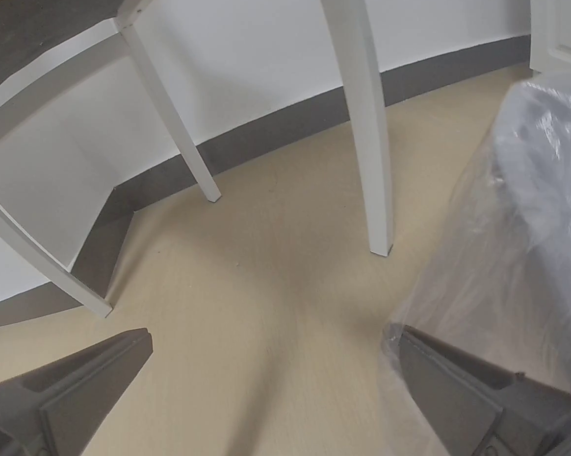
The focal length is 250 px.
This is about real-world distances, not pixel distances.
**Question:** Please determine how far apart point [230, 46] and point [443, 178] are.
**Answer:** 480 mm

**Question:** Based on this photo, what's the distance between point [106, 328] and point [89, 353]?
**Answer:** 446 mm

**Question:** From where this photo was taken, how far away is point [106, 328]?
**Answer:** 385 mm

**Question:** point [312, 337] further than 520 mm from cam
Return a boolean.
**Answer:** false

